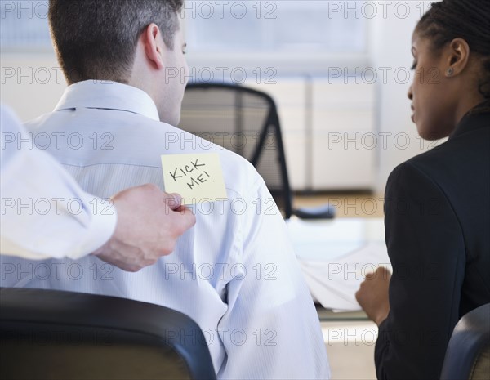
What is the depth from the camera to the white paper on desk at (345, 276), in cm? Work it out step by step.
Edge pixels: (309, 290), (391, 269)
True size parallel to the image plane: about 14.8 cm
Size in the image = sqrt((391 - 309)^2 + (290 - 269)^2) = 85 px
Focal length: about 1490 px
Distance = focal length * true size / size in the image = 1490 * 14.8 / 85 = 259.4 cm
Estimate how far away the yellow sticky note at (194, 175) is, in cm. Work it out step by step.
Edge pixels: (162, 178), (223, 178)
True size parallel to the image plane: about 8.6 cm
Size in the image = 223 - 162 = 61 px
Distance = focal length * true size / size in the image = 1490 * 8.6 / 61 = 210.1 cm
